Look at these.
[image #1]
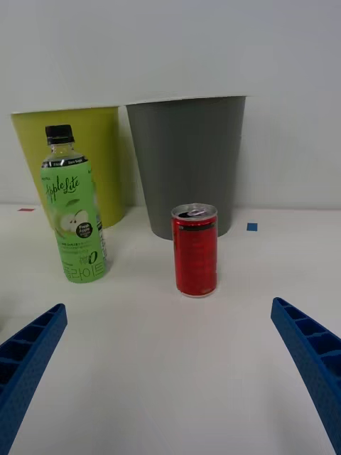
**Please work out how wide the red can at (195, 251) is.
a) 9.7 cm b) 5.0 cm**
b)

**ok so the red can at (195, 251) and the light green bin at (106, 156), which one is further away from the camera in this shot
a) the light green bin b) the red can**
a)

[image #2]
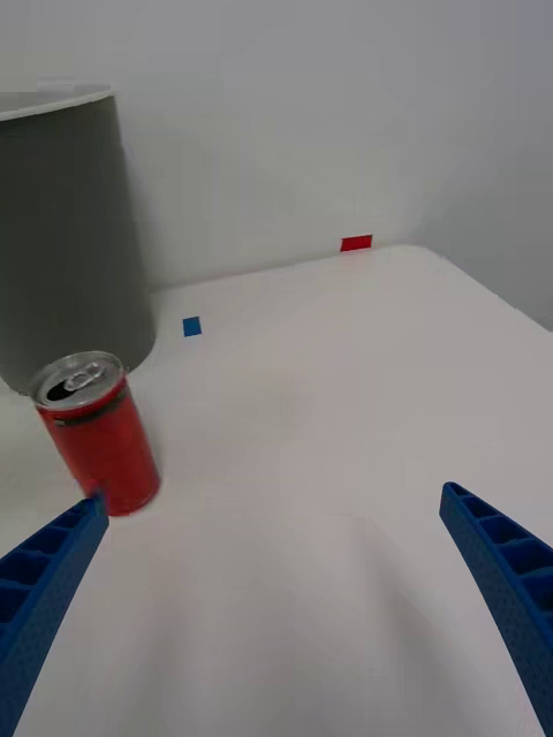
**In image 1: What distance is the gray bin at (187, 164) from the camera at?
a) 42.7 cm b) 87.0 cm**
a)

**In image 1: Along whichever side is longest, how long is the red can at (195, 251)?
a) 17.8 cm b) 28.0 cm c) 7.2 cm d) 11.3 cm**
d)

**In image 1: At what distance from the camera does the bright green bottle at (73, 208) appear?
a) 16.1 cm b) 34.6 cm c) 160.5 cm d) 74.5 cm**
b)

